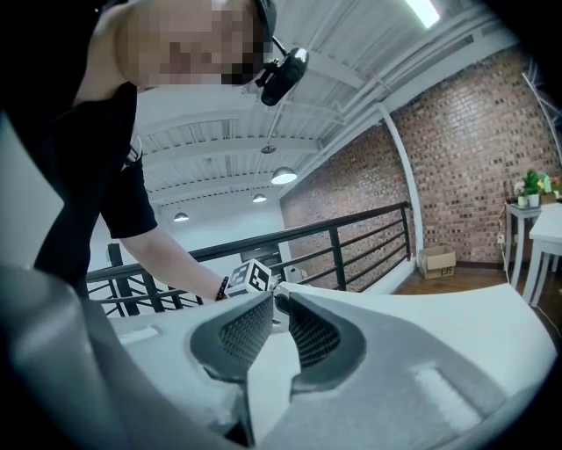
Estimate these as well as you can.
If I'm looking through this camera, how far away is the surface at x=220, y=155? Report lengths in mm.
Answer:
2310 mm
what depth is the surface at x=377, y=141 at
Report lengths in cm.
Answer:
168.1 cm
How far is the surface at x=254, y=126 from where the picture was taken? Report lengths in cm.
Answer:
211.7 cm
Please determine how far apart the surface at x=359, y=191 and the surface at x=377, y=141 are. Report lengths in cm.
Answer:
96.1 cm
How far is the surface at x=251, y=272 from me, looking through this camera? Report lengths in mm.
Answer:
235 mm
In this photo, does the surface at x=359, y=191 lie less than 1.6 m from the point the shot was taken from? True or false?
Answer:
false
